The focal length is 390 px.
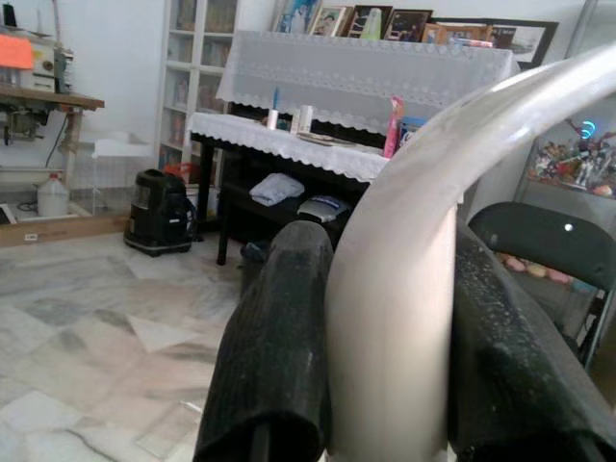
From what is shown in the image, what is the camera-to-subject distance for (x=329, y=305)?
2.64 inches

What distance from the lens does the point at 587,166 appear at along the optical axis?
4.801 ft

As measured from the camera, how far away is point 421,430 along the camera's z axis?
0.06 meters

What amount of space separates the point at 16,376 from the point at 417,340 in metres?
1.32

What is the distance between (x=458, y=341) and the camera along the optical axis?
2.48 inches

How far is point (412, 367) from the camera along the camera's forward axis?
2.36 inches

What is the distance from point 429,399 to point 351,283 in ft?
0.07

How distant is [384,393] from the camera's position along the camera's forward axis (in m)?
0.06

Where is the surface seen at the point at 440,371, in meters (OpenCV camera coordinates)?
(0.021, 0.023, 0.062)

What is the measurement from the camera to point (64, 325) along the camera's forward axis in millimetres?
1280

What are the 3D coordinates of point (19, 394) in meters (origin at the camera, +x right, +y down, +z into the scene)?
(-0.727, 0.427, 1.010)

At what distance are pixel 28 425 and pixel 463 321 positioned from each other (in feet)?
3.92

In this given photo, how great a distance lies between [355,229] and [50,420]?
1184 mm

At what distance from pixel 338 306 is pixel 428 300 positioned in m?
0.01

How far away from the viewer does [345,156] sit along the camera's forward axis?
152.0 centimetres

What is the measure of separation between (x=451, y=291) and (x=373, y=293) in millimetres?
13

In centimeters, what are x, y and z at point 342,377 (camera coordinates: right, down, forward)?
(0.6, 2.5, 6.5)

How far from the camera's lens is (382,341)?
0.06 meters
